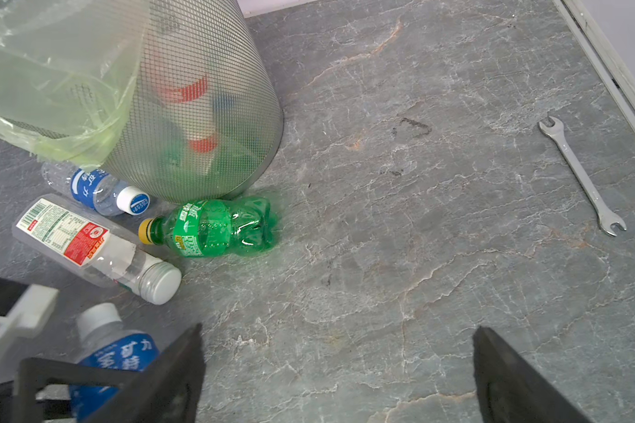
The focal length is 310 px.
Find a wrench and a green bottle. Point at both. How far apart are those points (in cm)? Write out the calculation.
Wrench: pixel (608, 217), depth ~ 31.0 cm
Green bottle: pixel (210, 227), depth ~ 33.3 cm
Gap across the image ~ 40.6 cm
Depth gap = 33.3 - 31.0 = 2.3 cm
Straight-line distance = sqrt(gap across the image**2 + depth gap**2) = sqrt(40.6**2 + 2.3**2) = 40.7 cm
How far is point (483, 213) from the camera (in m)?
0.339
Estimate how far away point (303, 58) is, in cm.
50.7
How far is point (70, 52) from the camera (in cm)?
18.4
